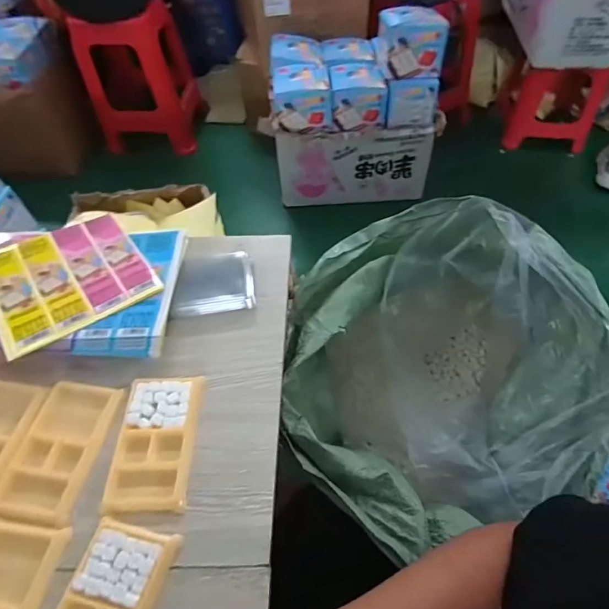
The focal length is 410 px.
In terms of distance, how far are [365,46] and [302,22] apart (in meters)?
0.222

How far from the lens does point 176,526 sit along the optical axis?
381mm

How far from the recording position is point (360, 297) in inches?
22.96

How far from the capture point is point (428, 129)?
1305 mm

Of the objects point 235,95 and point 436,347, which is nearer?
point 436,347

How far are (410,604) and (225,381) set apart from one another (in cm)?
27.5

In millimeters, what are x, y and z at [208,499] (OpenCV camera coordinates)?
(-90, 187, 396)

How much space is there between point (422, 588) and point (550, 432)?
308mm

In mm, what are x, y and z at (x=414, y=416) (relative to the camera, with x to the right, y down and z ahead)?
(172, 173, 616)

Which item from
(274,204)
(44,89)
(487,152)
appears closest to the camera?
(44,89)

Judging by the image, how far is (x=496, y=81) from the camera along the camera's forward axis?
5.969ft

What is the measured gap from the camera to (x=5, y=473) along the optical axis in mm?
417

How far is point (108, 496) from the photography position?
397mm

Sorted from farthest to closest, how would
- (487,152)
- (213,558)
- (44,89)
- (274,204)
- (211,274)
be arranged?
(274,204) > (487,152) > (44,89) > (211,274) > (213,558)

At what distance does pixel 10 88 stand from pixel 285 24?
0.871 metres

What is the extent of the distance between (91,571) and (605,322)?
1.980 feet

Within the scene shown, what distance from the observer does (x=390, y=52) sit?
1.172 meters

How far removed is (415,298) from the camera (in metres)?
0.621

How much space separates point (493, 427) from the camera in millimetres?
568

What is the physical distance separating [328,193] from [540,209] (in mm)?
847

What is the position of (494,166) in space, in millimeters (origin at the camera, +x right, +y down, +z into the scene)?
(810, -581, 1708)

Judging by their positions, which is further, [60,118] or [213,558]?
[60,118]
